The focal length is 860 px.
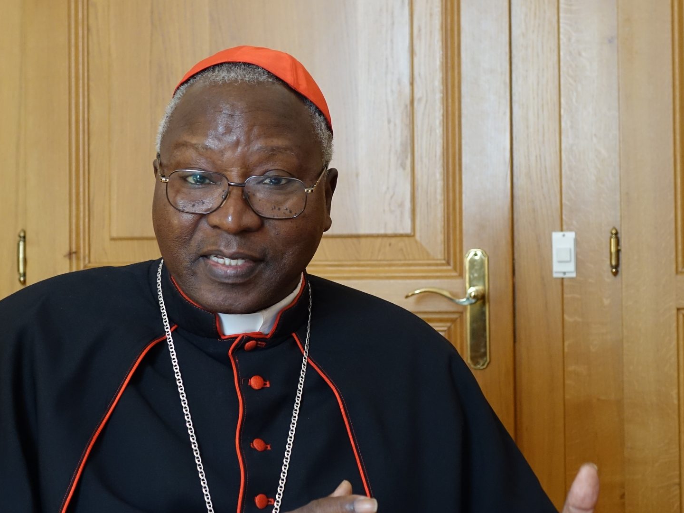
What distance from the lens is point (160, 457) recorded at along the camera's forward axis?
1.42 metres

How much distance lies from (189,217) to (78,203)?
5.01 ft

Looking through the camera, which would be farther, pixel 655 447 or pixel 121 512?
pixel 655 447

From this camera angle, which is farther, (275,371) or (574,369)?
(574,369)

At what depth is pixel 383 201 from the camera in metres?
2.74

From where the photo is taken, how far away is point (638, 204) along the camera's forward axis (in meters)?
2.65

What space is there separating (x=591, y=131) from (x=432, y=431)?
4.55 feet

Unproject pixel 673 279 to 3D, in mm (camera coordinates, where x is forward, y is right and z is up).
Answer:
(2646, 1010, -69)

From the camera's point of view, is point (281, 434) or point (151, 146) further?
point (151, 146)

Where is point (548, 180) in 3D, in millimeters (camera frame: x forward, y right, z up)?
(2674, 636, 234)

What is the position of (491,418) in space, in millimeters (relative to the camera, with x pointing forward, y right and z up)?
(1715, 295, -320)

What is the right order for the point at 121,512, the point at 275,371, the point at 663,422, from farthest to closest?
1. the point at 663,422
2. the point at 275,371
3. the point at 121,512

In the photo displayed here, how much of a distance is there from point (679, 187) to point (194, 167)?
173 centimetres

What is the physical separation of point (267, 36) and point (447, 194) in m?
0.77

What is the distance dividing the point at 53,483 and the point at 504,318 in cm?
163

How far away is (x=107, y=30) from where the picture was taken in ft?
9.34

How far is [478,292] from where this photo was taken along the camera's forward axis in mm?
2678

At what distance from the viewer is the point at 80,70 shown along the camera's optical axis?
113 inches

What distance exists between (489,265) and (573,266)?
0.83 ft

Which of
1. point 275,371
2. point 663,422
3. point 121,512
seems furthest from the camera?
point 663,422

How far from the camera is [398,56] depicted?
2737 millimetres

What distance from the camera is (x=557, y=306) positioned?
8.77ft

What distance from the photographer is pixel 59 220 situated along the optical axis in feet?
9.43
